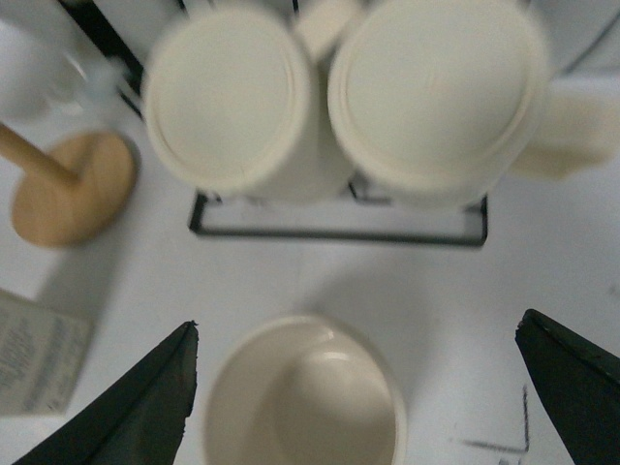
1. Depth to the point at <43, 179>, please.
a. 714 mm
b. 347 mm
b. 347 mm
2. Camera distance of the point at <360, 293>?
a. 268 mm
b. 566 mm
a. 268 mm
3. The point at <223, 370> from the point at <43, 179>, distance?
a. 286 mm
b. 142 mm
a. 286 mm
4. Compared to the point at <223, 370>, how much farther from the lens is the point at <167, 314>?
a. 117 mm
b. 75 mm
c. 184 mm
a. 117 mm
